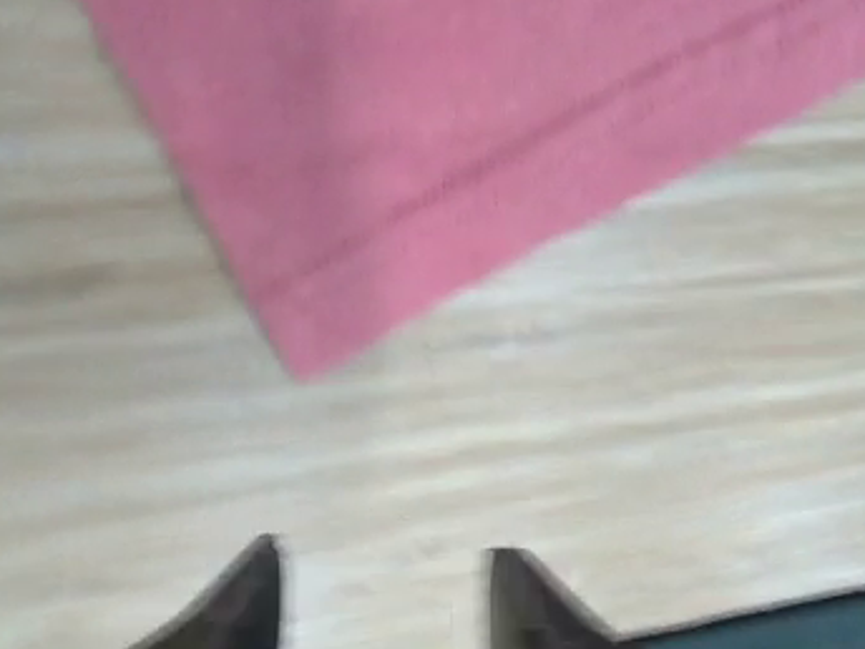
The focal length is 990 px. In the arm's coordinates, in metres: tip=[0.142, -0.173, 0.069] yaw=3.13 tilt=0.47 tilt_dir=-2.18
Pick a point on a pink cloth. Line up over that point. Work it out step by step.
Pink cloth: pixel (406, 56)
Going straight down, the gripper lands at: (309, 397)
Offset right in the picture ~ 0.020 m
Offset up in the picture ~ 0.065 m
Picture right, in the arm's axes = (cos(yaw), sin(yaw)) = (cos(3.13), sin(3.13)) = (-1.000, 0.012)
Picture up, in the arm's axes = (-sin(yaw), cos(yaw)) = (-0.012, -1.000)
Move = offset right * picture right + offset up * picture up = 0.020 * (-1.000, 0.012) + 0.065 * (-0.012, -1.000) = (-0.021, -0.065) m
Target = tip + move = (0.142, -0.173) + (-0.021, -0.065) = (0.121, -0.238) m
Length of the move = sqrt((-0.021)**2 + (-0.065)**2) = 0.068 m
Lined up already (within 0.02 m)? 0.068 >= 0.02, so no
